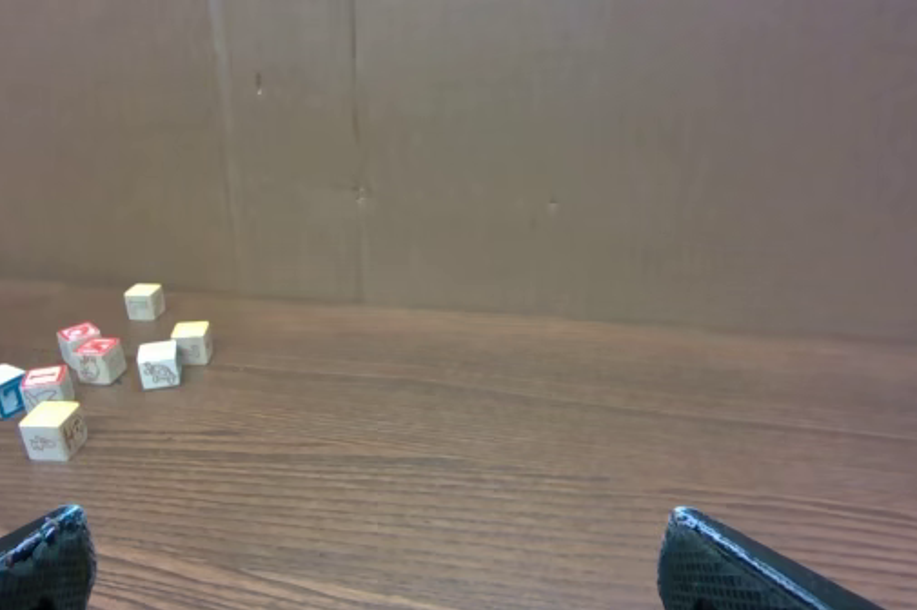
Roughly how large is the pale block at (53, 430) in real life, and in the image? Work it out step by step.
Physical span ≈ 4.2 cm
Edges: (53, 400), (53, 460)
Apparent span = 460 - 400 = 60 px
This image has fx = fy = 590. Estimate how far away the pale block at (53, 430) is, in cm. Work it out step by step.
Depth = focal length * physical span / apparent span = 590 * 4.2 / 60 = 41.3 cm
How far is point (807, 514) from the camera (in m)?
0.35
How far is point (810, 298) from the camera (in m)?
0.54
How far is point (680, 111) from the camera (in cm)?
50.3
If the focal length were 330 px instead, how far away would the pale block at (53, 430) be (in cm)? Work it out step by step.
Depth = focal length * physical span / apparent span = 330 * 4.2 / 60 = 23.1 cm
